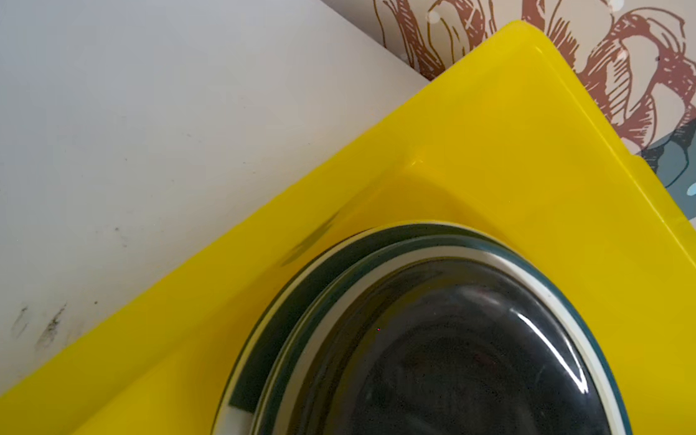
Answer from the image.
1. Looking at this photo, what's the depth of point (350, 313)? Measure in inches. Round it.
Around 6 in.
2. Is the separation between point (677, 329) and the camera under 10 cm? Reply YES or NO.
NO
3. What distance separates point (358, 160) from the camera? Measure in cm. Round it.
It's about 12 cm away.
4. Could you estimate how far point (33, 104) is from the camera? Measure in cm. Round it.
The depth is 18 cm.
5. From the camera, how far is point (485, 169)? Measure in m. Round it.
Its depth is about 0.22 m.
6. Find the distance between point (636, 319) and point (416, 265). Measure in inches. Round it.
Around 5 in.
